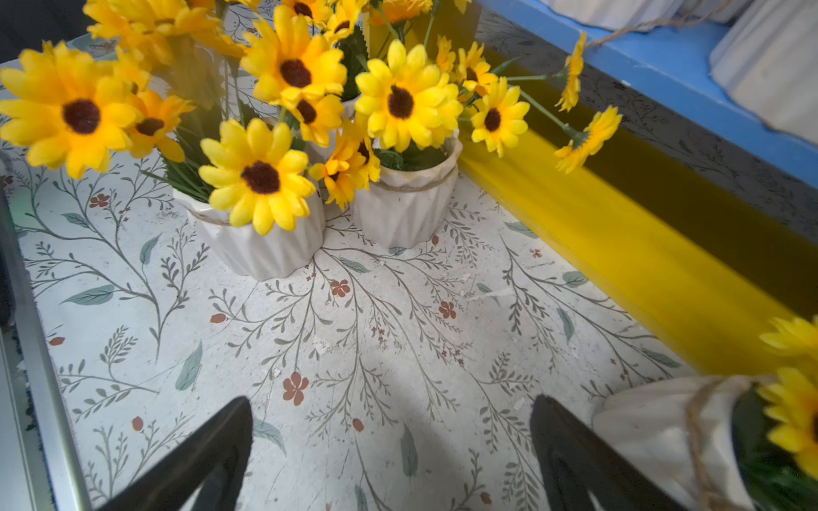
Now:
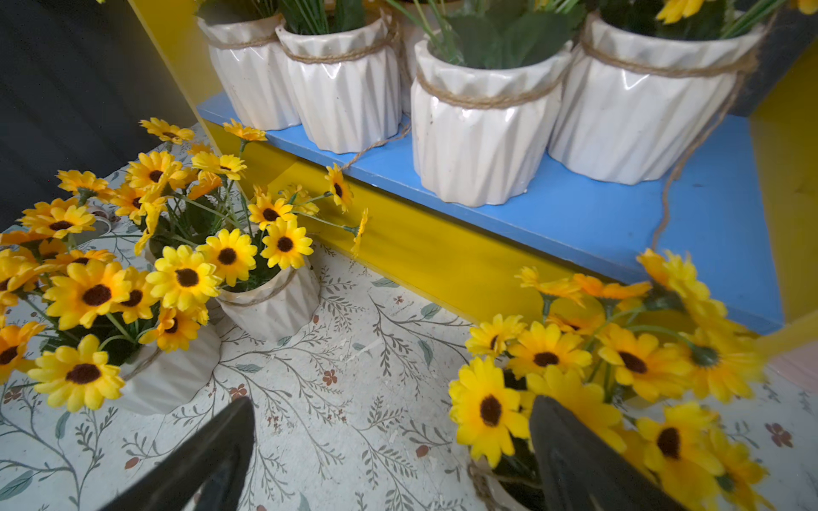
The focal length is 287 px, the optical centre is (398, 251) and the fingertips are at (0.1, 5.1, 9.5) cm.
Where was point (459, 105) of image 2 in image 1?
out of view
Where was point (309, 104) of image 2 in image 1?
out of view
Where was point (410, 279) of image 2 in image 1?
[559, 235]
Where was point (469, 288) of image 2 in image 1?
[634, 272]
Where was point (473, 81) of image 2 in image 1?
out of view
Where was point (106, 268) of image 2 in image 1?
[312, 40]
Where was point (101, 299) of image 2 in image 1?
[301, 81]
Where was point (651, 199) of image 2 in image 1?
out of view
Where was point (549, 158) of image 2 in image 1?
out of view
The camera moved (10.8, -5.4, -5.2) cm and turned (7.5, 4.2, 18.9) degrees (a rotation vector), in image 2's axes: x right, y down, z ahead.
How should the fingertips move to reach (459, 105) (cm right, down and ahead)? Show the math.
Match in image 1: out of view, so can't triangulate
Depth by eye: about 15.8 cm
Right of the camera: about 3.4 cm
Down from the camera: about -7.5 cm
From the fingertips = (right, down, depth) - fingertips = (3.4, -7.5, 15.8) - (0.1, 5.1, 9.5) = (3.3, -12.6, 6.3) cm
Would closing now pinch that exact spot? no
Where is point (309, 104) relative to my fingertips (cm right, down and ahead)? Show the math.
Match in image 1: out of view, so can't triangulate
Depth by eye: about 23.2 cm
Right of the camera: about -7.1 cm
Down from the camera: about -11.0 cm
From the fingertips = (right, down, depth) - fingertips = (-7.1, -11.0, 23.2) - (0.1, 5.1, 9.5) = (-7.2, -16.1, 13.7) cm
Would closing now pinch that exact spot? no
